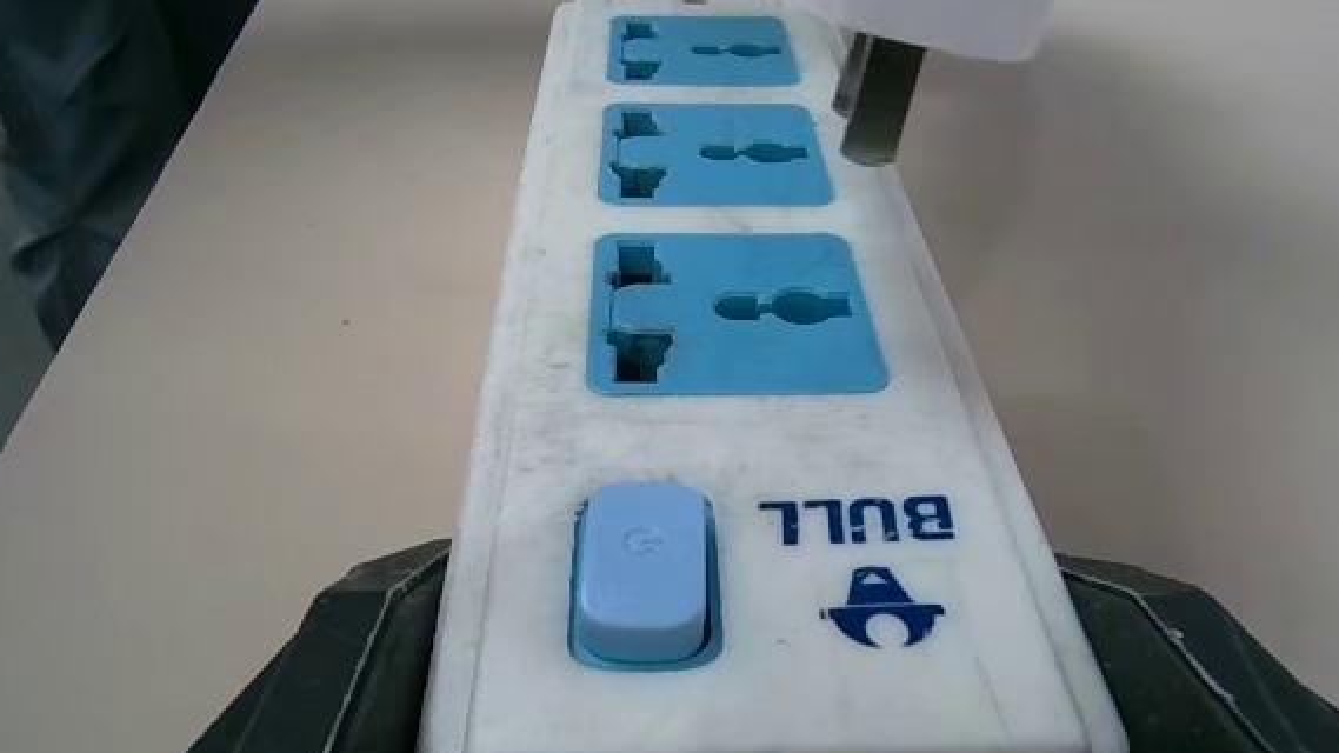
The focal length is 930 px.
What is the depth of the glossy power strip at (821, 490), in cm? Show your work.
Real span ≈ 5.2 cm
Opposite edges: (476, 433), (1040, 527)
Span in pixels = √((1040 - 476)² + (527 - 433)²) = 572 px
Distance from the camera = focal length × real span / span in pixels = 930 × 5.2 / 572 = 8.5 cm
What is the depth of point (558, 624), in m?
0.07
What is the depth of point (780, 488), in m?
0.08
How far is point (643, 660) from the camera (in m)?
0.07
